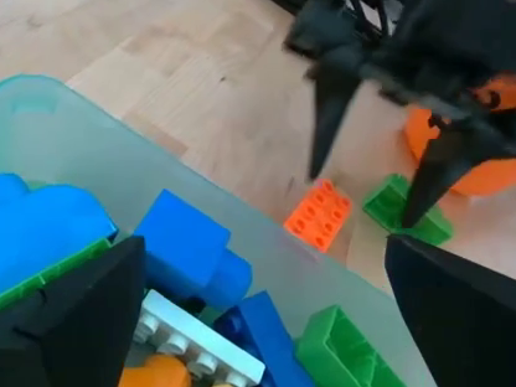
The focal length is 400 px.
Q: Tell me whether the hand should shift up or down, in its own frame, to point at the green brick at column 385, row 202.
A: down
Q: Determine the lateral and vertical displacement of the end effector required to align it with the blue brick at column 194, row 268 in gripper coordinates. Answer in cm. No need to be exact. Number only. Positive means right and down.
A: -2, +4
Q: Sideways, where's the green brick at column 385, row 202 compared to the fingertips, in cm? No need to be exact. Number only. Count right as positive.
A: +12
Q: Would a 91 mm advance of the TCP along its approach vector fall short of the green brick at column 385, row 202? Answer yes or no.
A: Yes.
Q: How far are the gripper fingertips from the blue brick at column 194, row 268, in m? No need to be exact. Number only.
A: 0.07
